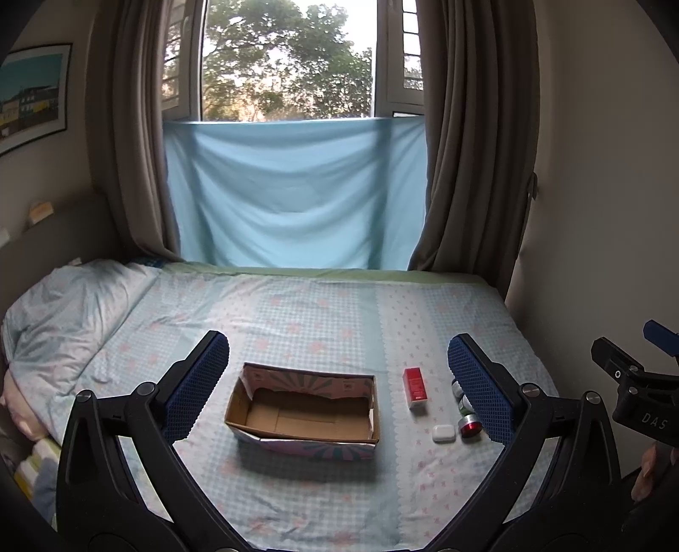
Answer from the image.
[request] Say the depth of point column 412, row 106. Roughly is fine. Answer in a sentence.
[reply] The range from the camera to point column 412, row 106 is 981 mm.
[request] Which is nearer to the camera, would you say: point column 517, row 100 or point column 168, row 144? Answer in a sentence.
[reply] Weighing point column 517, row 100 against point column 168, row 144 for camera distance, the nearer is point column 517, row 100.
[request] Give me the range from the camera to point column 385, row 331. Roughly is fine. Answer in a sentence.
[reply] The camera sees point column 385, row 331 at a depth of 806 mm.
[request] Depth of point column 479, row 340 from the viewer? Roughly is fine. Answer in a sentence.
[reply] The image puts point column 479, row 340 at a depth of 744 mm.
